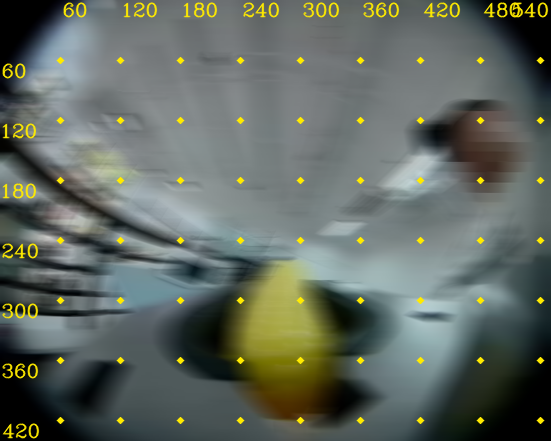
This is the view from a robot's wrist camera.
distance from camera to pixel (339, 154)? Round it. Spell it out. Two hundred nineteen centimetres
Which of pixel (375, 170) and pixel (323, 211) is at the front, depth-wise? Pixel (375, 170)
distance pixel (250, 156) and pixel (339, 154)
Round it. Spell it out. Two hundred forty-five centimetres
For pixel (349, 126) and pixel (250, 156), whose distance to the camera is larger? Pixel (250, 156)
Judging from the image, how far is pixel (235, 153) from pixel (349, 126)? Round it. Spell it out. Three hundred nineteen centimetres
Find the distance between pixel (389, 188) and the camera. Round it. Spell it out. One hundred seventy-two centimetres
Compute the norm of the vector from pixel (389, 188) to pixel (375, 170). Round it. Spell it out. Fifty centimetres
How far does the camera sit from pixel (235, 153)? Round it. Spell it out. Three hundred sixty-six centimetres
